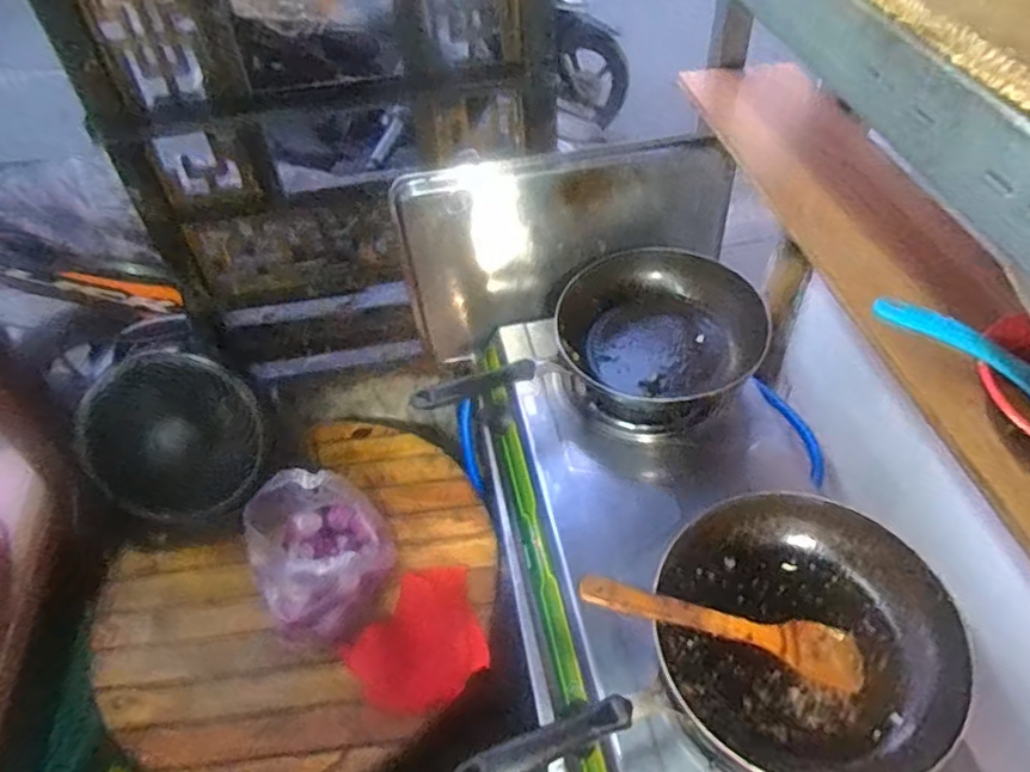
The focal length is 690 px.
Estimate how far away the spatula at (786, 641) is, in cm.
65.5
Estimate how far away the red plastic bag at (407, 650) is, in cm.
93.7
